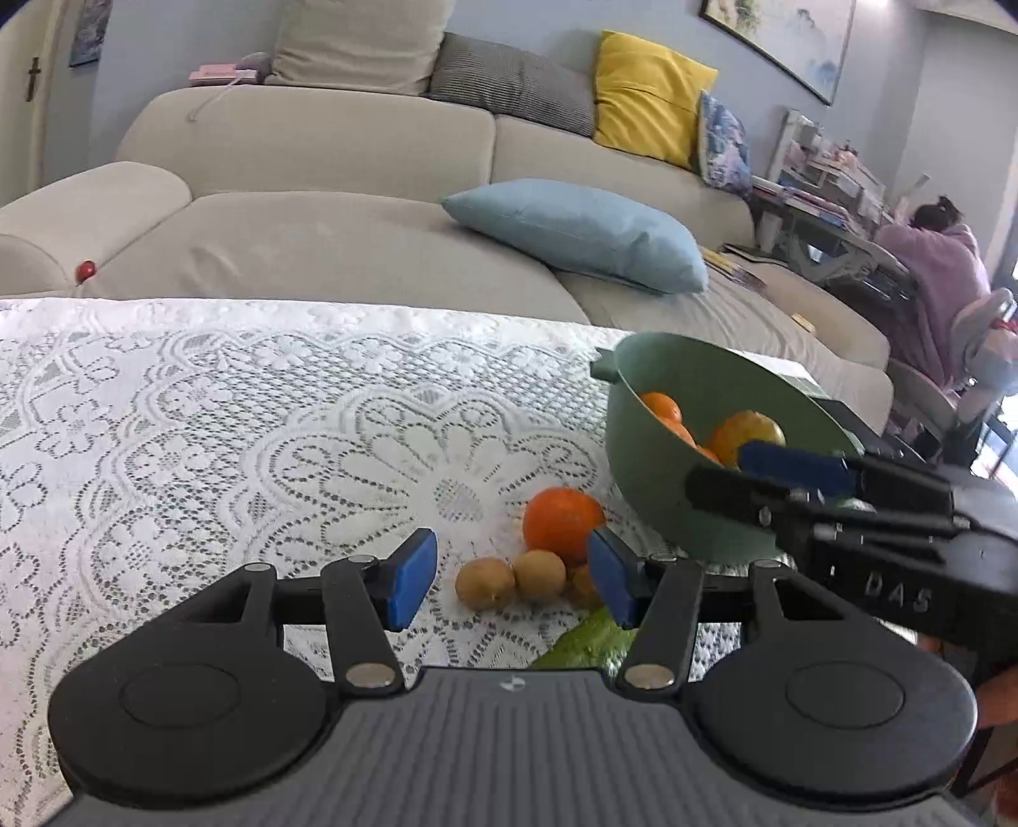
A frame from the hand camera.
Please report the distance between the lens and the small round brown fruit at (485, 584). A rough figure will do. 20 cm
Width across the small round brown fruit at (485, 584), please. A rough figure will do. 3 cm
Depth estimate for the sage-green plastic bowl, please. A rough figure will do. 37 cm
